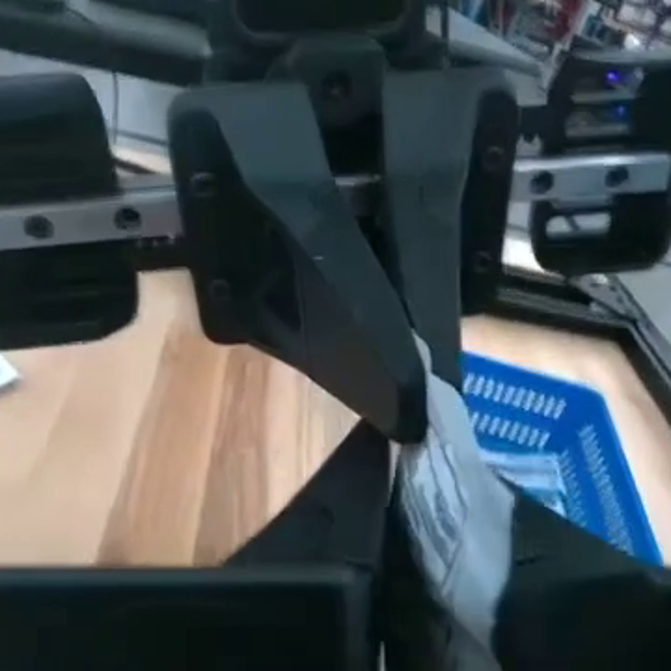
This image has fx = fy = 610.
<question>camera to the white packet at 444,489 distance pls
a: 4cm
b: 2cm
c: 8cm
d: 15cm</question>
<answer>c</answer>
